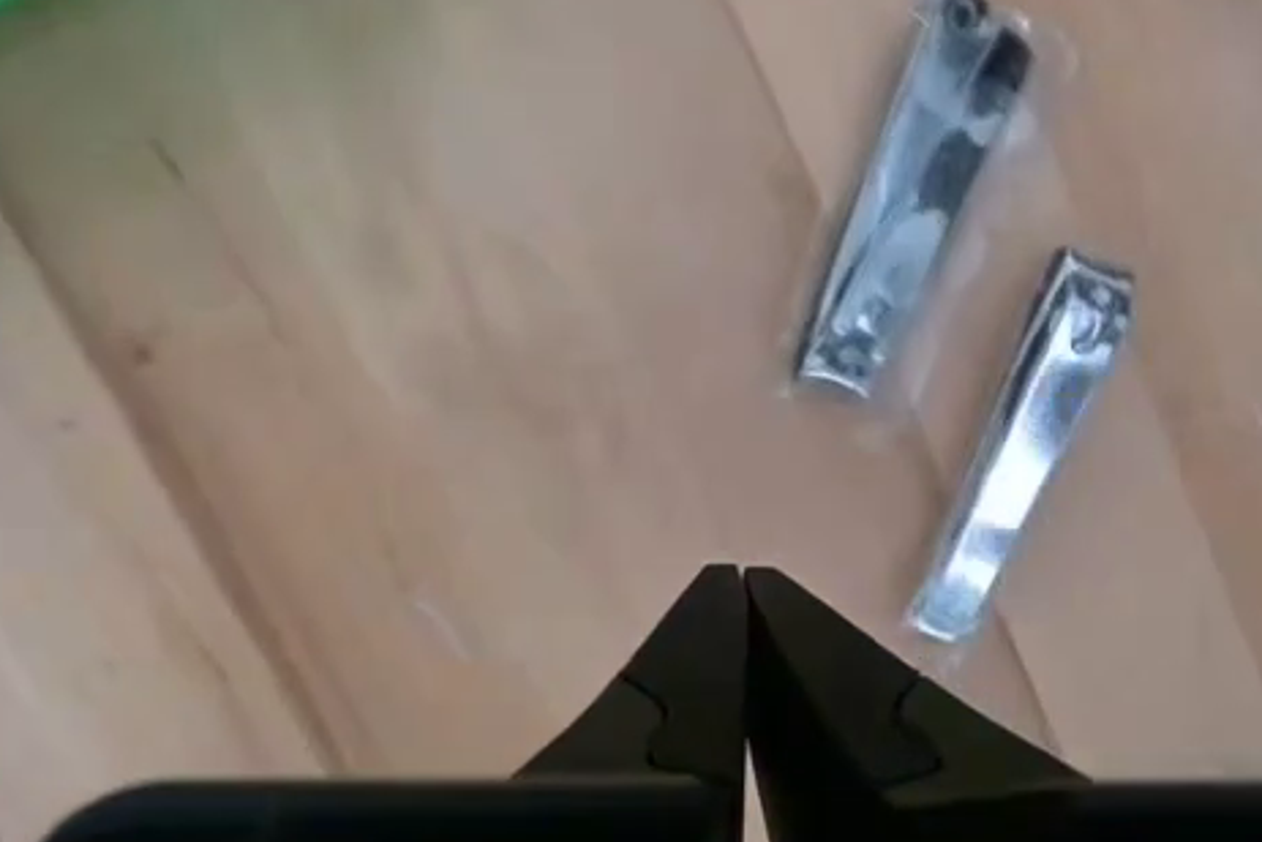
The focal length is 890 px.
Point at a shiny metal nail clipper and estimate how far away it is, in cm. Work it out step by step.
Pixel: (1078, 328)
Edge pixels: (944, 638), (1104, 264)
Apparent size = sqrt((1104 - 944)^2 + (638 - 264)^2) = 407 px
True size: about 7.9 cm
Depth = focal length * true size / apparent size = 890 * 7.9 / 407 = 17.3 cm
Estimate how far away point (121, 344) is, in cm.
16.2
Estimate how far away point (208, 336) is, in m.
0.16
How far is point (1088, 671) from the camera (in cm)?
18.2
